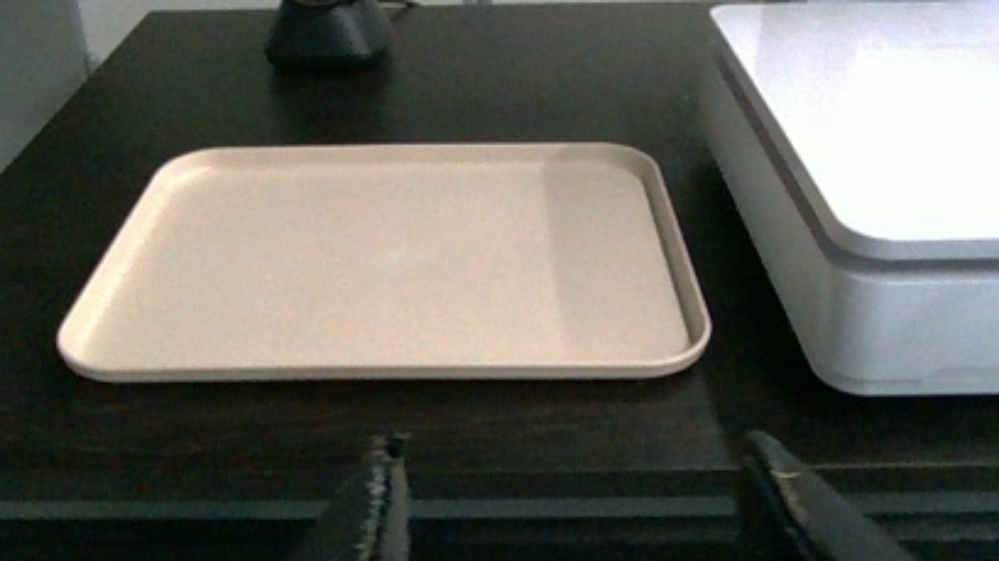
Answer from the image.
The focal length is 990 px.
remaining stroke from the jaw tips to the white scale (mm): 239
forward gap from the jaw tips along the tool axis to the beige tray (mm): 368
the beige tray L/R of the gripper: left
